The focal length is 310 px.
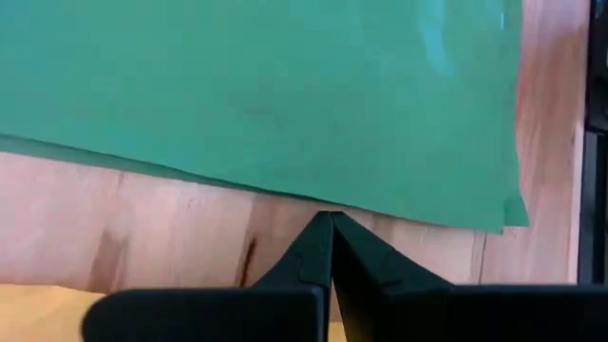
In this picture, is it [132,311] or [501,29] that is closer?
[132,311]

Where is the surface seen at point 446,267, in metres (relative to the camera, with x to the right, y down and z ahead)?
(0.056, 0.037, 0.122)

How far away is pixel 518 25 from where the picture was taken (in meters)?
0.15

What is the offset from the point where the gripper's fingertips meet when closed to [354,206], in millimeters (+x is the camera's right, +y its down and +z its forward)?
(8, -7, 3)

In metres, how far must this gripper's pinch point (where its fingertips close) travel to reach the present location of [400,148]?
0.04

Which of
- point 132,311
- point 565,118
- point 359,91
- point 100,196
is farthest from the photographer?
point 565,118

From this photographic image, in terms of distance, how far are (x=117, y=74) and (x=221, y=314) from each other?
3.58 inches

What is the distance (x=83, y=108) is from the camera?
92mm

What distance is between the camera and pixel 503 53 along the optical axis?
14.3 centimetres

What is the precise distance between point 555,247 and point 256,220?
0.13m

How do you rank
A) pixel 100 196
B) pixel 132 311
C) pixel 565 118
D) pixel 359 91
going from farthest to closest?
pixel 565 118 → pixel 359 91 → pixel 100 196 → pixel 132 311

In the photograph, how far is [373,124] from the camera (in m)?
0.12

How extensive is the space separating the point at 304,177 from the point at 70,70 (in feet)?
0.26

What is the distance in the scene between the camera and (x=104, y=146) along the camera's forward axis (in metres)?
0.09

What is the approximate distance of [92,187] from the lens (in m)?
0.09

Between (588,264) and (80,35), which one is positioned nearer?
(80,35)

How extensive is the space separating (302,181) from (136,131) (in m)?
0.06

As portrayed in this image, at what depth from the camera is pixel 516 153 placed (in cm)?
13.8

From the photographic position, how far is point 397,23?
0.13 m

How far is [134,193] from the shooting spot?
9.6cm

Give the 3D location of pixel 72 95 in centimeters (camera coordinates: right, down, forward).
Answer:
(-7.0, -2.3, 9.1)

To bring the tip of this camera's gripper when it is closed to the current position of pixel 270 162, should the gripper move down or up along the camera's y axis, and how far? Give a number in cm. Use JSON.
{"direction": "up", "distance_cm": 2.3}

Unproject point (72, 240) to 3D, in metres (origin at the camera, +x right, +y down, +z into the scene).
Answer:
(-0.069, 0.020, 0.090)

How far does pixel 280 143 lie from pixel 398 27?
72 mm

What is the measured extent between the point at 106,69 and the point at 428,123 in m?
0.12

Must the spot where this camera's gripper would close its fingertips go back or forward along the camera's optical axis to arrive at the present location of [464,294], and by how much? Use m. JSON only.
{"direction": "back", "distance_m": 0.074}

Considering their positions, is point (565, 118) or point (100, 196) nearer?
point (100, 196)
